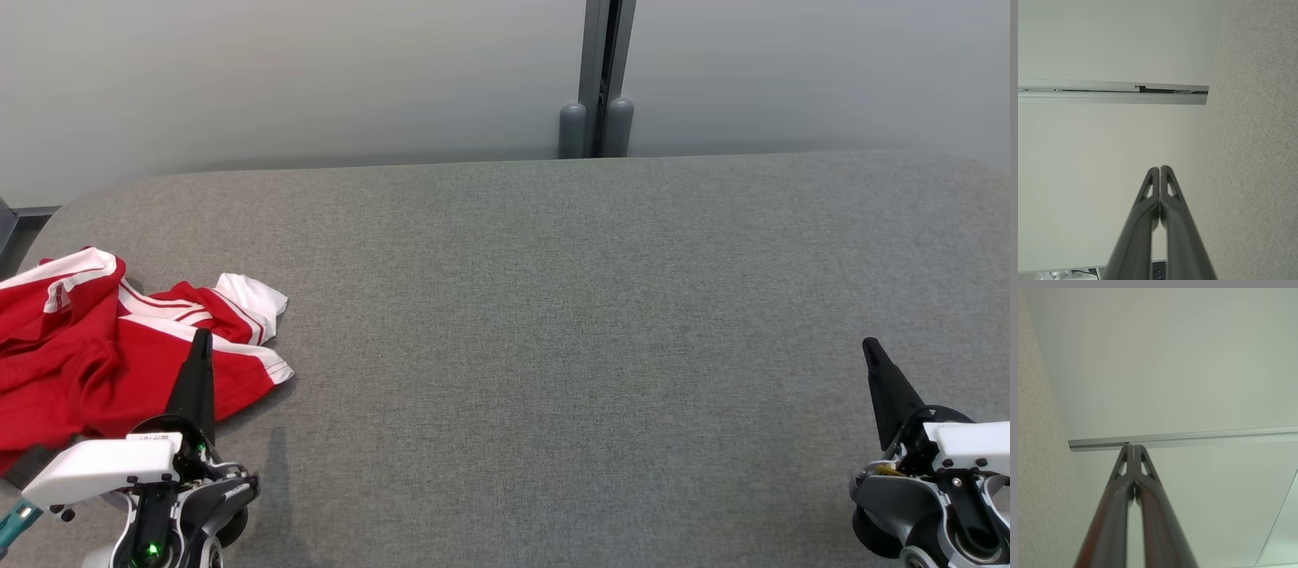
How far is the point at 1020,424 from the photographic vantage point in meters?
0.217

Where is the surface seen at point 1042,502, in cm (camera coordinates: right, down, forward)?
(-16.2, 10.5, 25.3)

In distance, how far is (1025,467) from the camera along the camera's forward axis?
0.221 meters

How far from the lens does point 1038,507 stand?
24.3 cm

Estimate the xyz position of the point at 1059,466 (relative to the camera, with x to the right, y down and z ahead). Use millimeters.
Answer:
(-170, 66, 316)

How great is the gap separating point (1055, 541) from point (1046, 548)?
1.11 inches

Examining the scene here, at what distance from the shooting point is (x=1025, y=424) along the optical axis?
22.6 centimetres

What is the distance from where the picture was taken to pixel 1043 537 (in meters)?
0.249

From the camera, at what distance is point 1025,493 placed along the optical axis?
0.710 ft

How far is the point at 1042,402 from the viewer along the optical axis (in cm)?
27.5

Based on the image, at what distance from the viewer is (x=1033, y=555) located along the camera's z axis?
22.3cm

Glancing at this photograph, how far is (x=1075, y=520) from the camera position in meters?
0.367

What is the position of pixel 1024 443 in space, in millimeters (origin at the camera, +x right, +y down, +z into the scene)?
(-167, 20, 222)
